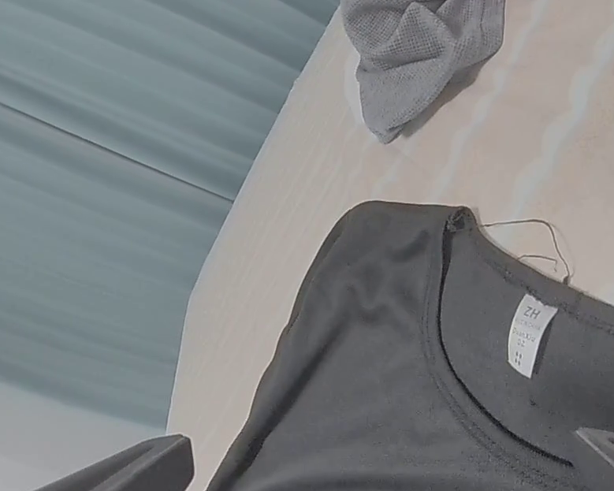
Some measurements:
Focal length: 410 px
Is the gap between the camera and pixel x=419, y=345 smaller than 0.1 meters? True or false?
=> False
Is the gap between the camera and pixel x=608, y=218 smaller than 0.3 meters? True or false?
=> True
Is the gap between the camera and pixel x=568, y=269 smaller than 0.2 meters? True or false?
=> True
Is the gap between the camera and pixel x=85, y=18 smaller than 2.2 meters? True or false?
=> True
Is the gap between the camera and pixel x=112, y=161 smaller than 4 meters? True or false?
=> True
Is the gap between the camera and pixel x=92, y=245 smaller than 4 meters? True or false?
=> True
